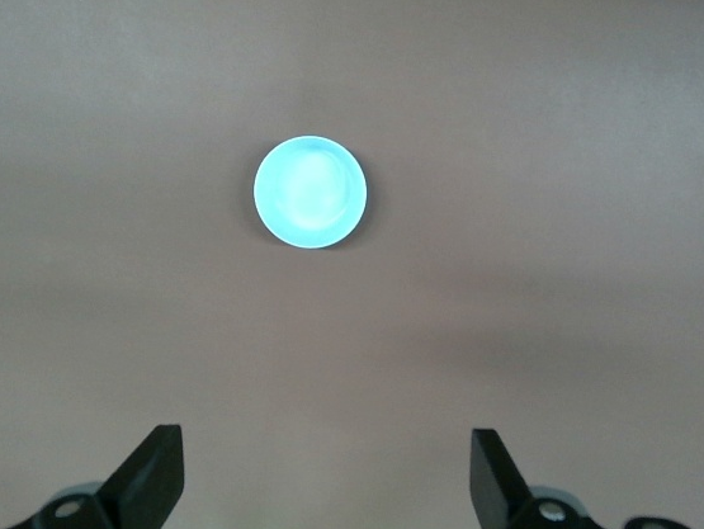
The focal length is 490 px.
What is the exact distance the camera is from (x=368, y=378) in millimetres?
627

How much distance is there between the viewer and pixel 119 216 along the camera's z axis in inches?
22.71

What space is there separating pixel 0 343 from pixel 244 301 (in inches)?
12.11

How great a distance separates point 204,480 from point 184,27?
56.1 centimetres

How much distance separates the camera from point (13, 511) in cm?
66.9

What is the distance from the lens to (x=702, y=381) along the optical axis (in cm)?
62.9

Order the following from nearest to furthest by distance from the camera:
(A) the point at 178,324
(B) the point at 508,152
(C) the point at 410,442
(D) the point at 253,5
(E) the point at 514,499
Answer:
(E) the point at 514,499 < (D) the point at 253,5 < (B) the point at 508,152 < (A) the point at 178,324 < (C) the point at 410,442

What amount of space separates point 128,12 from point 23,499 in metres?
0.634

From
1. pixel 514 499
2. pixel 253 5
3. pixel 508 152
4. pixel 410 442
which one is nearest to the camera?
pixel 514 499

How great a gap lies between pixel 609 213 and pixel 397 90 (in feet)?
0.960

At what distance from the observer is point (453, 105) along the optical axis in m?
0.550

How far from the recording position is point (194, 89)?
545mm

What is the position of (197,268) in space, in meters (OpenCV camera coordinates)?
(-0.185, 0.004, 0.592)

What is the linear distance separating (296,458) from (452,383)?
229 millimetres

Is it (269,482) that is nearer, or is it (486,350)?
(486,350)

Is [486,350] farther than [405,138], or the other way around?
[486,350]

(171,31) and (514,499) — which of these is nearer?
(514,499)

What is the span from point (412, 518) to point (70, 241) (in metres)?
0.571

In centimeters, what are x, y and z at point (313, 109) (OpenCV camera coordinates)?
(-4.3, -17.4, 55.1)

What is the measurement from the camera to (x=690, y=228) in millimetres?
584

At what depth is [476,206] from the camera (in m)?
0.577

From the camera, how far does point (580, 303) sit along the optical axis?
1.986 feet

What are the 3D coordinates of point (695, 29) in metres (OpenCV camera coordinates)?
(0.384, -0.262, 0.532)
